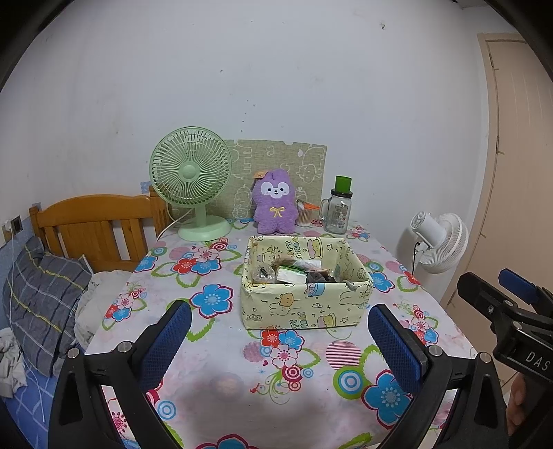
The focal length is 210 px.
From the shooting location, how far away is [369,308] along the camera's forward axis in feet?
1.23

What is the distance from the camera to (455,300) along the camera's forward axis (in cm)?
101.9

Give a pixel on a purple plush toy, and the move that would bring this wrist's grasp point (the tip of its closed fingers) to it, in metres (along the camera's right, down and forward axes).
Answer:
(275, 206), offset (-0.010, -0.143, 0.512)

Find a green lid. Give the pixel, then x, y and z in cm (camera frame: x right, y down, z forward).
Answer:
(343,184), at (20.1, -17.8, 62.8)

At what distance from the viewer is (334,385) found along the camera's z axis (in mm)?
236

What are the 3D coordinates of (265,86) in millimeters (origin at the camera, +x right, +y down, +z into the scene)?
(-43, -519, 574)

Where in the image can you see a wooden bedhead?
[93,225]

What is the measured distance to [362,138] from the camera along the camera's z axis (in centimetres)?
69.1

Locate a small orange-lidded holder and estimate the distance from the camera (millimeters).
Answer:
(304, 214), 714 millimeters

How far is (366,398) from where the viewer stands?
8.35 inches

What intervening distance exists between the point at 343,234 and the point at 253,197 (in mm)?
317

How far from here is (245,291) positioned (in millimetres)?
276

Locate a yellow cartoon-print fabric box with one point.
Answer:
(306,282)

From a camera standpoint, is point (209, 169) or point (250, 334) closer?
point (250, 334)

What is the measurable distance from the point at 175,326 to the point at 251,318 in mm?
227

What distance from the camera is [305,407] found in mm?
208

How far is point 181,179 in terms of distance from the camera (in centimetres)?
46.4

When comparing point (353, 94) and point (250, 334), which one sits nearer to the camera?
point (250, 334)

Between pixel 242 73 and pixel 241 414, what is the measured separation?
33.51 inches

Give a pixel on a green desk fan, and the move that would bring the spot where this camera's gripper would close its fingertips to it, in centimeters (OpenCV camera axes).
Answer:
(192, 180), offset (-21.0, -18.4, 34.3)

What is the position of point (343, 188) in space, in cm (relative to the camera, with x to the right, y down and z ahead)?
(20.4, -16.8, 63.1)

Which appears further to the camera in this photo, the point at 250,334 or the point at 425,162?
the point at 425,162

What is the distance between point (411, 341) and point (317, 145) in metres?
0.73
